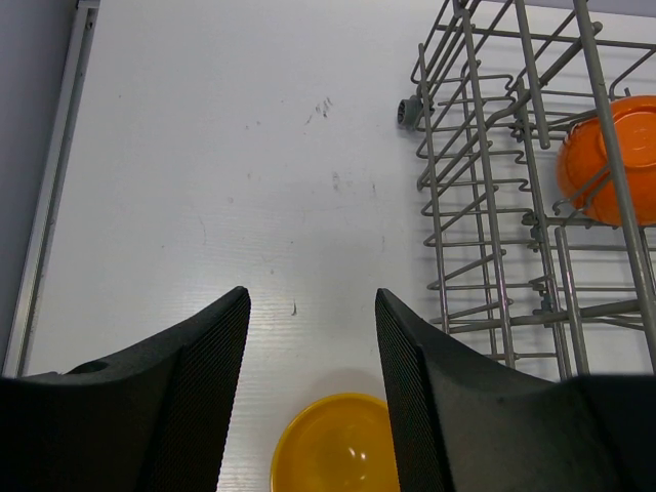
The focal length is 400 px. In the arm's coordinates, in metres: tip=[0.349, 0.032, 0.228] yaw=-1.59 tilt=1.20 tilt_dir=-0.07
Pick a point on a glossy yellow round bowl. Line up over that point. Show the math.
Glossy yellow round bowl: pixel (335, 448)
Where the gripper would land: (293, 344)
Offset right in the picture ≈ 0.037 m
Offset up in the picture ≈ -0.083 m
Picture right, in the arm's axes = (cos(yaw), sin(yaw)) = (cos(-1.59), sin(-1.59)) = (-0.019, -1.000)
Picture up, in the arm's axes = (-sin(yaw), cos(yaw)) = (1.000, -0.019)
Move = offset right × picture right + offset up × picture up = 0.037 × (-0.019, -1.000) + (-0.083) × (1.000, -0.019) = (-0.084, -0.035) m
Goal = tip + move = (0.349, 0.032) + (-0.084, -0.035) = (0.265, -0.003) m
Distance to move = √((-0.084)² + (-0.035)²) = 0.091 m
Lined up before moving (within 0.02 m)? 0.091 ≥ 0.02, so no
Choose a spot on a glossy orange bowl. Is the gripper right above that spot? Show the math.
Glossy orange bowl: pixel (581, 156)
Where the gripper would land: (293, 344)
Offset right in the picture ≈ 0.243 m
Offset up in the picture ≈ 0.157 m
Picture right, in the arm's axes = (cos(yaw), sin(yaw)) = (cos(-1.59), sin(-1.59)) = (-0.019, -1.000)
Picture up, in the arm's axes = (-sin(yaw), cos(yaw)) = (1.000, -0.019)
Move = offset right × picture right + offset up × picture up = 0.243 × (-0.019, -1.000) + 0.157 × (1.000, -0.019) = (0.152, -0.246) m
Goal = tip + move = (0.349, 0.032) + (0.152, -0.246) = (0.501, -0.214) m
Distance to move = √(0.152² + (-0.246)²) = 0.289 m
Lined up (within 0.02 m)? 0.289 ≥ 0.02, so no
